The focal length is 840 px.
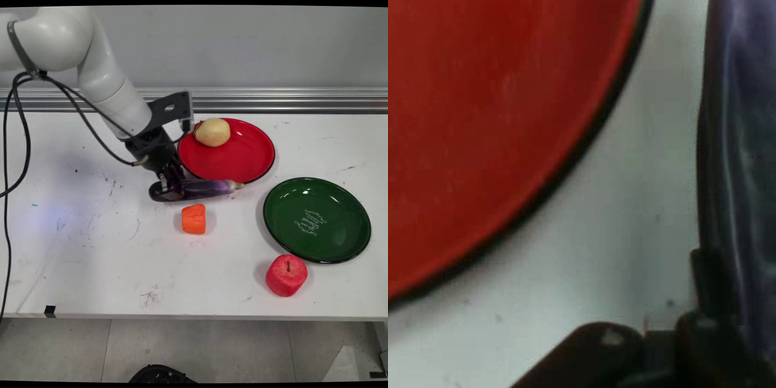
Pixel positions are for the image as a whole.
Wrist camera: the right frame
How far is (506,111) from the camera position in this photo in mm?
259

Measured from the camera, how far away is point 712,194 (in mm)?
167

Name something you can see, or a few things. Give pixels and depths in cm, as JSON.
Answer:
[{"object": "red plate", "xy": [391, 64], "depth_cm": 26.7}, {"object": "long purple eggplant", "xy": [773, 120], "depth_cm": 16.3}]

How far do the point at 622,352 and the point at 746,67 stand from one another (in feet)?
0.213

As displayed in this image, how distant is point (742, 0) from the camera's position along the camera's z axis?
0.164m

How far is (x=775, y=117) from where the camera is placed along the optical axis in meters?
0.163

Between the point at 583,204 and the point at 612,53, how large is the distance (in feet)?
0.174

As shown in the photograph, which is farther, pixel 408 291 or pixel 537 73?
pixel 537 73

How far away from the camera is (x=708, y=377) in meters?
0.116

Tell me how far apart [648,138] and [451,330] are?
84 millimetres

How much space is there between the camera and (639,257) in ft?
0.847

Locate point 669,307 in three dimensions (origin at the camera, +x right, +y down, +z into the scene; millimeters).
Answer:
(27, 35, 256)

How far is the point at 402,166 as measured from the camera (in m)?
0.263

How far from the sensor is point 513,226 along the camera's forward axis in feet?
0.744

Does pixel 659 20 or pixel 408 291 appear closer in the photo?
pixel 408 291

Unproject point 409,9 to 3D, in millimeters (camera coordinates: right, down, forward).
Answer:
(-54, -59, 269)

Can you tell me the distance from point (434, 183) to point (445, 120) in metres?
0.020

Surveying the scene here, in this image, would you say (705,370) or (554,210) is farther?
(554,210)
